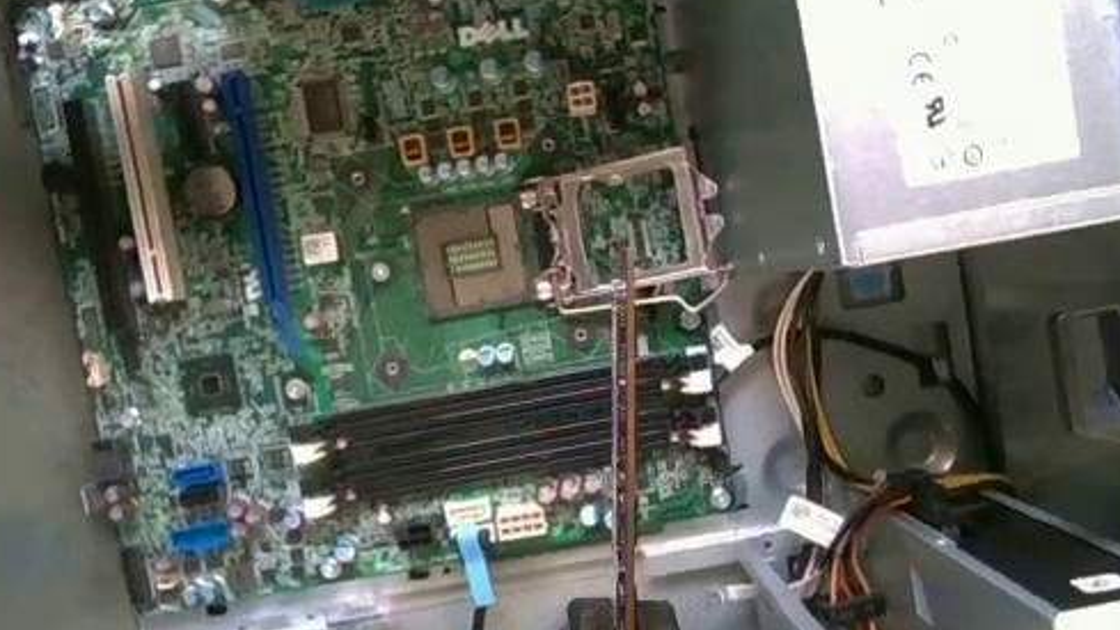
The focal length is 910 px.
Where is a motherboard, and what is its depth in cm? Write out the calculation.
Location: (351, 211)
Edge pixels: (75, 308), (705, 216)
Size in the image = √((705 − 75)² + (308 − 216)²) = 637 px
Physical size ≈ 24.7 cm
Depth = focal length × physical size ÷ size in the image = 910 × 24.7 ÷ 637 = 35.3 cm
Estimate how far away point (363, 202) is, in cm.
35.3
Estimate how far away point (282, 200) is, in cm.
35.2
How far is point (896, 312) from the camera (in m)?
0.369
